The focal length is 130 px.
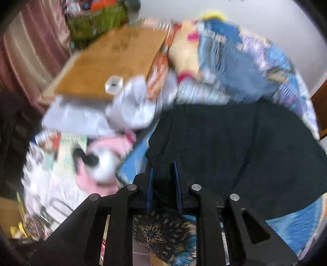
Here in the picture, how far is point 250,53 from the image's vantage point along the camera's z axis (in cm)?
42.4

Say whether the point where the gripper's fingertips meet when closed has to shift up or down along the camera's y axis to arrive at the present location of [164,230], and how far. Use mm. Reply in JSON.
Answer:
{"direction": "down", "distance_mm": 96}

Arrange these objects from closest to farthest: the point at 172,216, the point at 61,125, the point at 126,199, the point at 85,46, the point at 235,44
the point at 126,199
the point at 172,216
the point at 61,125
the point at 235,44
the point at 85,46

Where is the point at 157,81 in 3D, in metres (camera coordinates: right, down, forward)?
(-0.020, -0.160, 0.374)

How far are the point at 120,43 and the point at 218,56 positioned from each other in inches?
15.69

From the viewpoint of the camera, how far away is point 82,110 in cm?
35.5

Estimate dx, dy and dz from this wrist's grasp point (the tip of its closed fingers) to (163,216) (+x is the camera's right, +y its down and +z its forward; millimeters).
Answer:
(-1, 81, 14)

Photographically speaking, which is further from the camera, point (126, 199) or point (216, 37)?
point (216, 37)

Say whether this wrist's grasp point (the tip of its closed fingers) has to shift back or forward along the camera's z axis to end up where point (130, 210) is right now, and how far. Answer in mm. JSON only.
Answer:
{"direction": "back", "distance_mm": 70}

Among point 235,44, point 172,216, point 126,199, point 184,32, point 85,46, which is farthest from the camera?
point 85,46

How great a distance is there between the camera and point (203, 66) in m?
0.299

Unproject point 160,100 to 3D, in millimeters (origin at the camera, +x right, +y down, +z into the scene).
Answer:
(-9, -83, 326)

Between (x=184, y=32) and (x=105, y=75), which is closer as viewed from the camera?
(x=105, y=75)

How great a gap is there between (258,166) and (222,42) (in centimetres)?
51.9

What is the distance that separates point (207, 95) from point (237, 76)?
0.591 ft

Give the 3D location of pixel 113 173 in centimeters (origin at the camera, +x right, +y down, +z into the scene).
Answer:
(-9.3, 7.5, 20.7)

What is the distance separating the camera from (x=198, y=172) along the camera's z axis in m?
0.145

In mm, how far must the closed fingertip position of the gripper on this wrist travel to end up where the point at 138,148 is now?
96

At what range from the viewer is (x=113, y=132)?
0.328 m

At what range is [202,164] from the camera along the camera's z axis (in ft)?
0.490

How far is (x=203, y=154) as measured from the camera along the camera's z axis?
0.157 metres

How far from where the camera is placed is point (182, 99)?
0.879 feet

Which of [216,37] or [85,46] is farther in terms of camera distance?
[85,46]

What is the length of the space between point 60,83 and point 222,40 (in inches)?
26.39

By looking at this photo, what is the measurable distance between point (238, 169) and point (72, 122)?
459 millimetres

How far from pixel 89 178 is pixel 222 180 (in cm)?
30.6

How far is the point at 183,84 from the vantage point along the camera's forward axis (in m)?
0.272
